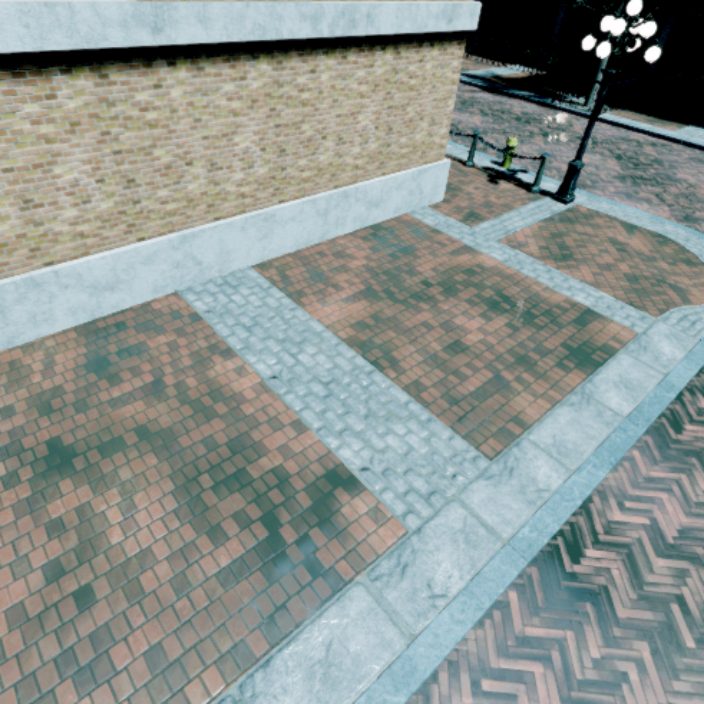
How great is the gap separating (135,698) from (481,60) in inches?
1115

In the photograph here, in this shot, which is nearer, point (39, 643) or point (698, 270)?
point (39, 643)

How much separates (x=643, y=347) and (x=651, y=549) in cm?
324

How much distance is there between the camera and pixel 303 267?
7.80 meters

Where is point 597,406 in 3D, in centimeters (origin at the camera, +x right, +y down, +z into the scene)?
(307, 68, 569)

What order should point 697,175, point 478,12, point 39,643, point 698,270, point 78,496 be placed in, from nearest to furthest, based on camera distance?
point 39,643
point 78,496
point 478,12
point 698,270
point 697,175

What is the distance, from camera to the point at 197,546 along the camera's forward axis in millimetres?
4130

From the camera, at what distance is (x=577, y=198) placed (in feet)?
35.3

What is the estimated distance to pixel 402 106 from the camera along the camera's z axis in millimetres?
8187

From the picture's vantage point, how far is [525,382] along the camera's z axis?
5990 millimetres

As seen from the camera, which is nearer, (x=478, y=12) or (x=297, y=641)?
(x=297, y=641)

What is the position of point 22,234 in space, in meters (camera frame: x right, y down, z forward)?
(-3.86, -1.38, 5.44)

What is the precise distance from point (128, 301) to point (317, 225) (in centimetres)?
341

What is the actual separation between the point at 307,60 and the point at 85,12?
114 inches

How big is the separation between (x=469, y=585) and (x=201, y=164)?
6070mm

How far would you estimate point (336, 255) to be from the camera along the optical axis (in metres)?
8.16

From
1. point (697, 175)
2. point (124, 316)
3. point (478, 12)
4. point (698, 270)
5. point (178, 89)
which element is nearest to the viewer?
point (178, 89)

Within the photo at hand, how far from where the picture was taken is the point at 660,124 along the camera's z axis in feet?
54.6

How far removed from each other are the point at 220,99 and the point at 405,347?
13.4 feet

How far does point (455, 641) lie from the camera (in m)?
3.63

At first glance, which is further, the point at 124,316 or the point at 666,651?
the point at 124,316

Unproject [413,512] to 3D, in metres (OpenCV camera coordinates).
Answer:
(0.60, 1.57, 4.46)

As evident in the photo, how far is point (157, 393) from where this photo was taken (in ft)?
18.0
